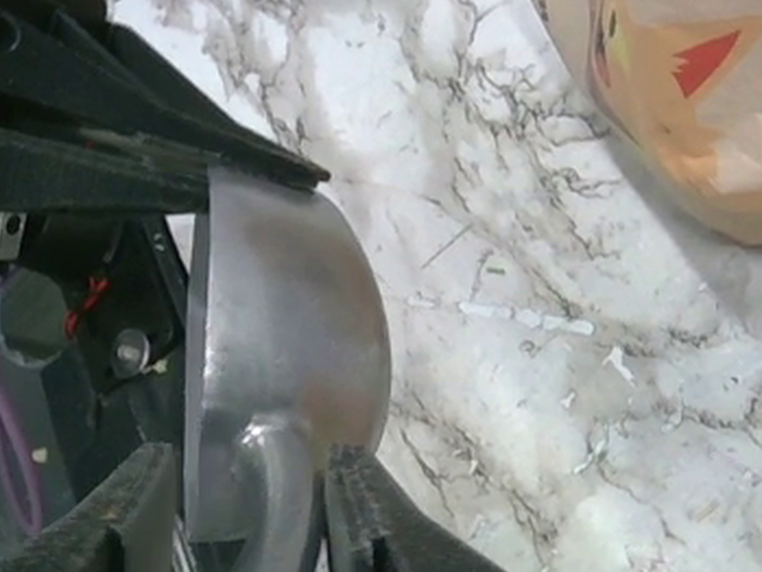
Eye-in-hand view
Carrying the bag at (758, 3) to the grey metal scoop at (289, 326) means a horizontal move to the left in the frame.
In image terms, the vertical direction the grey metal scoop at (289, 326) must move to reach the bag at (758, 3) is up.
